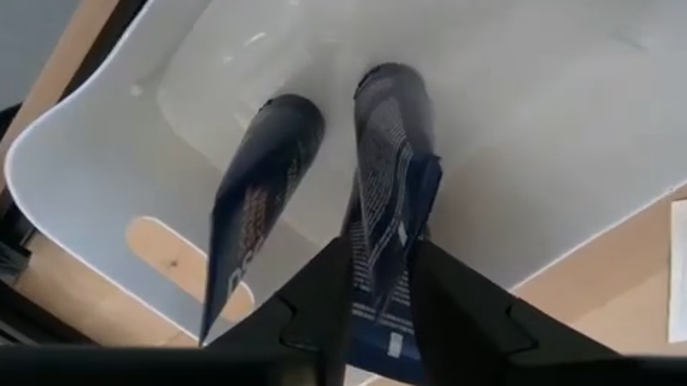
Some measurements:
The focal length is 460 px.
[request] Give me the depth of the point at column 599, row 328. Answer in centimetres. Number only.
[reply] 24.3
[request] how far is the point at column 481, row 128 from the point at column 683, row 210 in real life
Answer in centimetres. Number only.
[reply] 9.9
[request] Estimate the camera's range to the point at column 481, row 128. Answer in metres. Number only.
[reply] 0.194
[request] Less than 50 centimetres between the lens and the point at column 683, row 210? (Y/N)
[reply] Y
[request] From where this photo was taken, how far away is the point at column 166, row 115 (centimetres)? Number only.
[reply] 20.5
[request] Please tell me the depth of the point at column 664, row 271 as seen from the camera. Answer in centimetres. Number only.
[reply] 22.1
